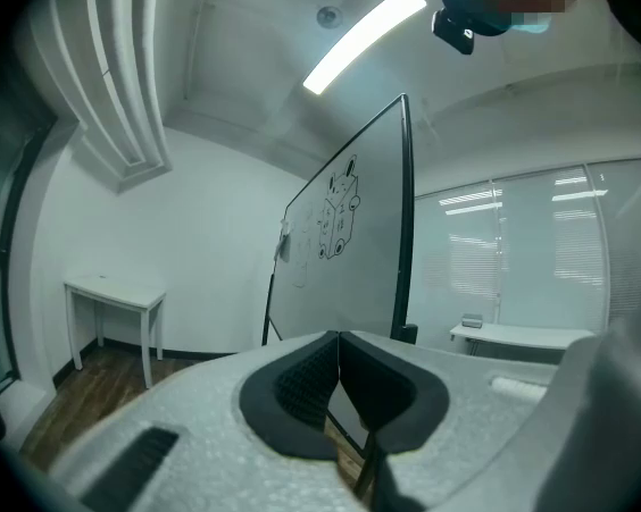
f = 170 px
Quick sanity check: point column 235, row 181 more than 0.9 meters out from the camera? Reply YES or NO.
YES.
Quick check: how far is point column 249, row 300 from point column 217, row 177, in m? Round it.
Approximately 1.46 meters.
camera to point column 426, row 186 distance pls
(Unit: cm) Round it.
Approximately 192 centimeters.
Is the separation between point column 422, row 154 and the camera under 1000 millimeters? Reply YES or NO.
NO.
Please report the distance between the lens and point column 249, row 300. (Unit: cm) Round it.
Approximately 193 centimeters.
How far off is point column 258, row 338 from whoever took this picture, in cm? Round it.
Approximately 196 centimeters.
